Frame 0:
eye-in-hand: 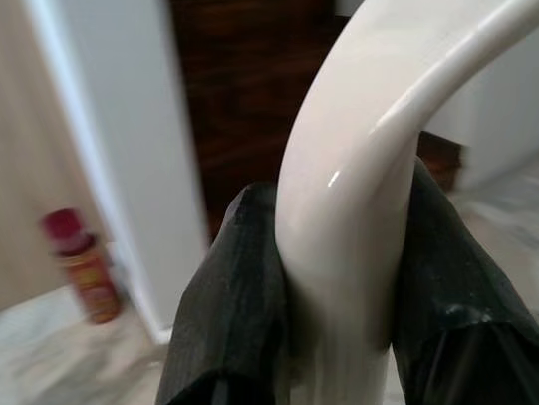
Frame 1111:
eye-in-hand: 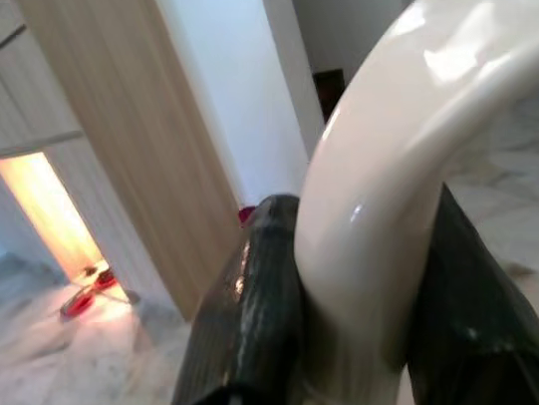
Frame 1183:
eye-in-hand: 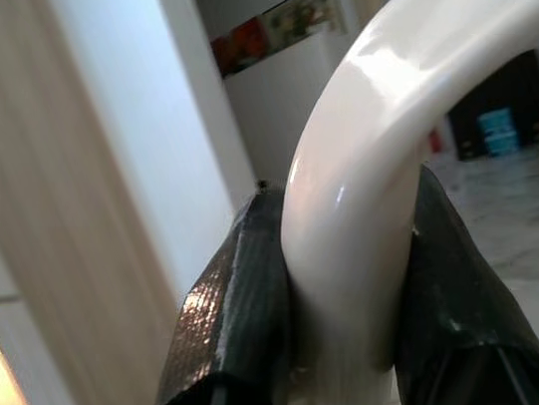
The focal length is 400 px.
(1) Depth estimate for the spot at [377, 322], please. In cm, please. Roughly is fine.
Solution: 6 centimetres
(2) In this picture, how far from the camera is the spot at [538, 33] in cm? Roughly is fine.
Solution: 6 centimetres
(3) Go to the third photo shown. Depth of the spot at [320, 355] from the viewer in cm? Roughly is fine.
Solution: 7 centimetres
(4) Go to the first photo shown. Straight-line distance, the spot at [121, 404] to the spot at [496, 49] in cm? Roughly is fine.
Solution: 97 centimetres
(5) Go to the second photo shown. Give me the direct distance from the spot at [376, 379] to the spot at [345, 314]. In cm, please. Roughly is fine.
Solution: 2 centimetres
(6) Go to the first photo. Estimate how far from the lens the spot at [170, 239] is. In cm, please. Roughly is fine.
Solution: 83 centimetres
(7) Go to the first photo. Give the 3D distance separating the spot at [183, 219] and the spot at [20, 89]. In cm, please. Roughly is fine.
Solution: 44 centimetres
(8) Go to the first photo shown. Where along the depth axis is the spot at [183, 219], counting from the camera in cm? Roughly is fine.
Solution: 82 centimetres
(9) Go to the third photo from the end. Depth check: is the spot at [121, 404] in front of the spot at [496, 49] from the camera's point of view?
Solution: No
